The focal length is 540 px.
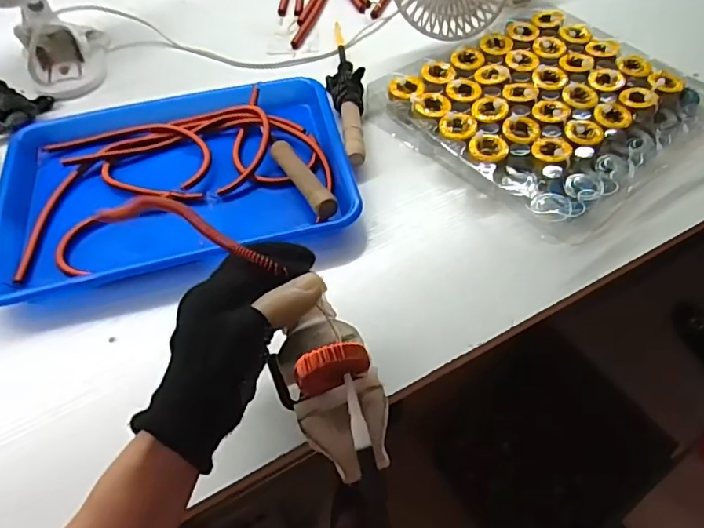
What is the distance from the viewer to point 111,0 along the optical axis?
88.8 centimetres

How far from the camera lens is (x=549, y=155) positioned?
1.663ft

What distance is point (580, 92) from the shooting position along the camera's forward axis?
56.7 centimetres

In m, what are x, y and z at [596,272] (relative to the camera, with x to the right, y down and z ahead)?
(0.224, 0.008, 0.464)

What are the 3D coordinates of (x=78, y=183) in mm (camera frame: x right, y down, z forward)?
(-274, -81, 604)

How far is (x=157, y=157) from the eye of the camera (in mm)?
622

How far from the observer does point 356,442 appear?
1.012ft

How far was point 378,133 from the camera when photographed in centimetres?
61.6

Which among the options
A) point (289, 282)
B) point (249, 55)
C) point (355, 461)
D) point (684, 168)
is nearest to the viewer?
point (355, 461)

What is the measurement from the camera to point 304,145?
604 mm

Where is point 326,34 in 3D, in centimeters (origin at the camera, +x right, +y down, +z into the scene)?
(-3.0, -31.2, 76.1)

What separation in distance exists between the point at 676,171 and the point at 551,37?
0.782ft

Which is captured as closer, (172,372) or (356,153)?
(172,372)

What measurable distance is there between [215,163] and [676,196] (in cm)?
47.9

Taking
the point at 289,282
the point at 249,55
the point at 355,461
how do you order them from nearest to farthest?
1. the point at 355,461
2. the point at 289,282
3. the point at 249,55

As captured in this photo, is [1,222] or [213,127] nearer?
[1,222]

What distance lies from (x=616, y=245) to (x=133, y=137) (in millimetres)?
530

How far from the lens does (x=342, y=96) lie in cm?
63.2

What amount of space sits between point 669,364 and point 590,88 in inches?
37.32

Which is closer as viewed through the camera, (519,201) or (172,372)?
(172,372)

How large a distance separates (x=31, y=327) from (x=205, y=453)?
0.874 feet

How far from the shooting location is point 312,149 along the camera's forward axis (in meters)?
0.60

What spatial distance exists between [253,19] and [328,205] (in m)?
0.42
